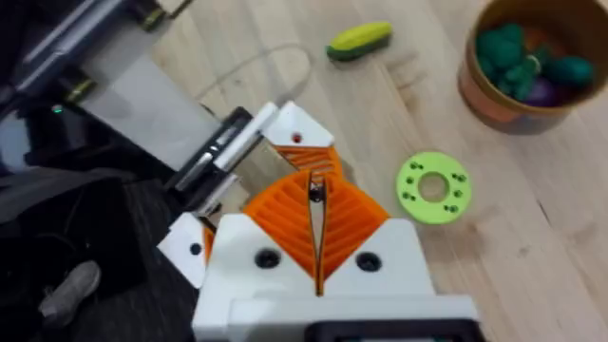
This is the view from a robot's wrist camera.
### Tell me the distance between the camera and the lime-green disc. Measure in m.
0.424 m

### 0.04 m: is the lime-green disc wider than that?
yes

